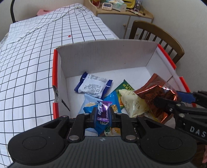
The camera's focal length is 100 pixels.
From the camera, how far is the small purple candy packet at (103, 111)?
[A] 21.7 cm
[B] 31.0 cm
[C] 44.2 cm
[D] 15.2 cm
D
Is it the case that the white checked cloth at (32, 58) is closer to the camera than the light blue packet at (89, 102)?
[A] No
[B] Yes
A
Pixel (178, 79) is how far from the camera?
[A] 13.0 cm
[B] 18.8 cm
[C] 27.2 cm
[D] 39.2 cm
B
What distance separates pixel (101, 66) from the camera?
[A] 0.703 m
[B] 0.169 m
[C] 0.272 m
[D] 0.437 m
C
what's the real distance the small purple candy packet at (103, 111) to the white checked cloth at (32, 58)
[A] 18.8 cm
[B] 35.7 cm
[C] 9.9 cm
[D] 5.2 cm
B
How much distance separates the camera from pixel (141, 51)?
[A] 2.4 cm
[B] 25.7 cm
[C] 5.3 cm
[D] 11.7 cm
B
